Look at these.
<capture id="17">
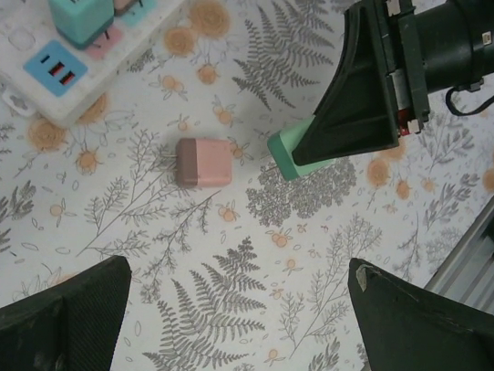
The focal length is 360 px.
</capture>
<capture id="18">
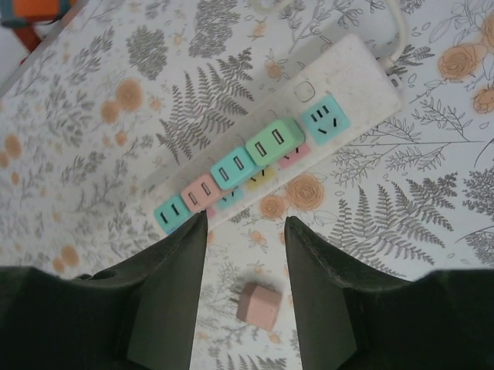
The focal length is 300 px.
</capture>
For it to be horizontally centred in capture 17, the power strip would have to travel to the right.
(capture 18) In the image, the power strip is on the right.
